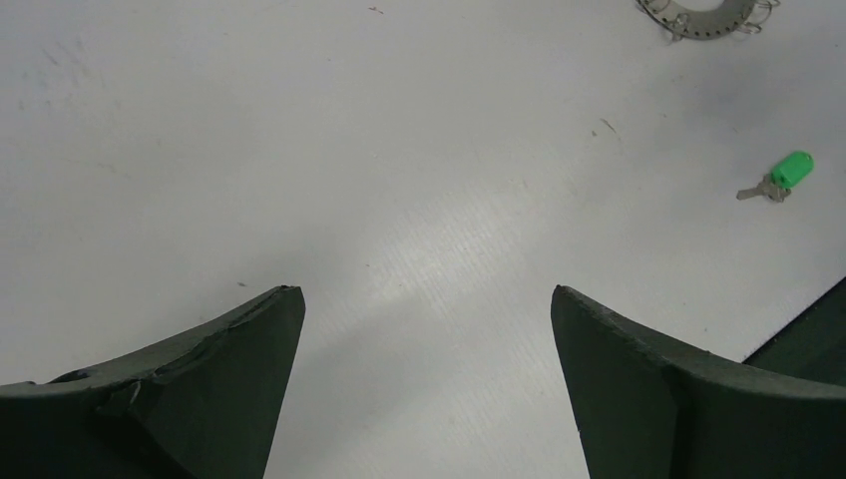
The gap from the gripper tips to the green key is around 420 mm.
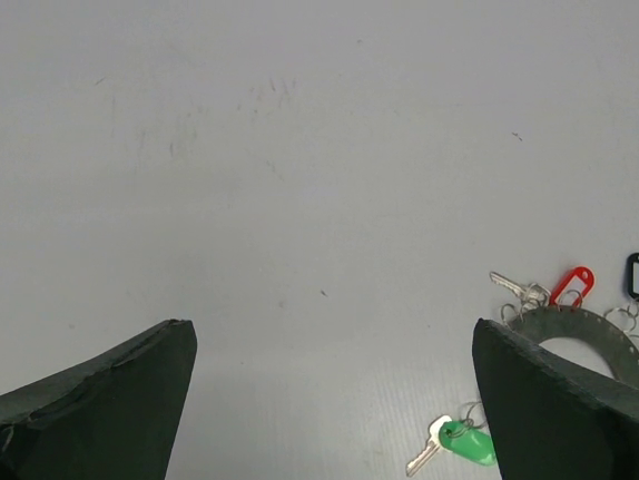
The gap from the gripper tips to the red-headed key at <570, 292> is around 320 mm.
